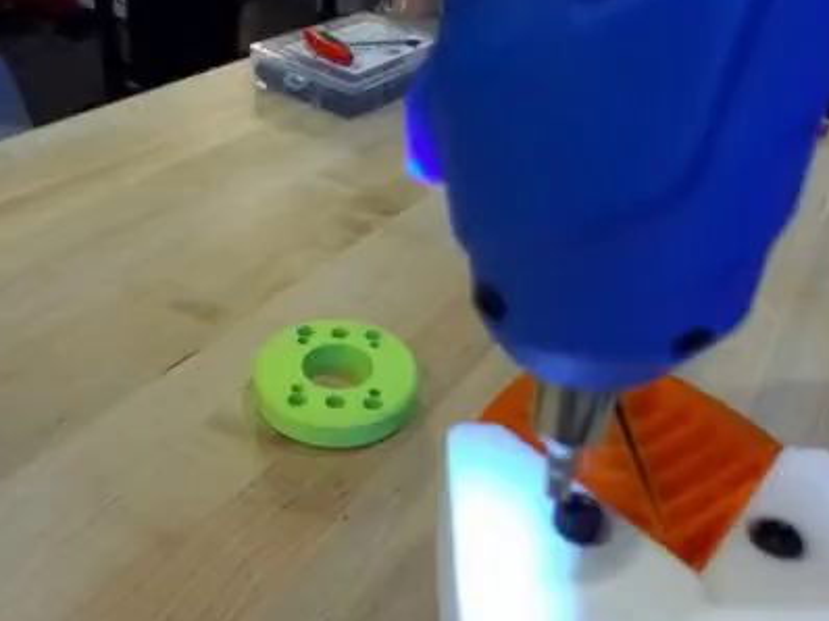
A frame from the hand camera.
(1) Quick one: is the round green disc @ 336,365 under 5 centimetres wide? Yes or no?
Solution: No
